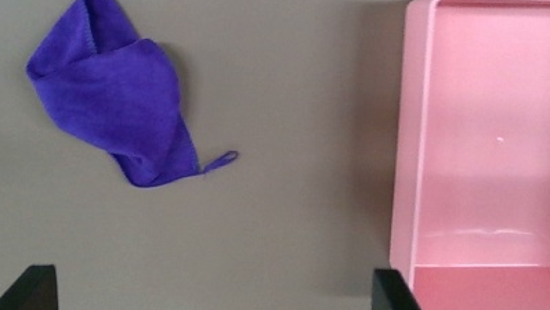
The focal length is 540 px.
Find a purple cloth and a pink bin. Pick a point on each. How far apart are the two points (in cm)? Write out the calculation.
Purple cloth: pixel (107, 83), depth ≈ 52.5 cm
Pink bin: pixel (546, 103), depth ≈ 57.4 cm
Offset across the image ≈ 46.0 cm
Depth offset = 57.4 - 52.5 = 4.9 cm
Total distance = sqrt(offset across the image^2 + depth offset^2) = sqrt(46.0^2 + 4.9^2) = 46.3 cm
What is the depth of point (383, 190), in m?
0.592
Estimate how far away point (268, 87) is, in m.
0.568
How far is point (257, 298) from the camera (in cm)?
61.5
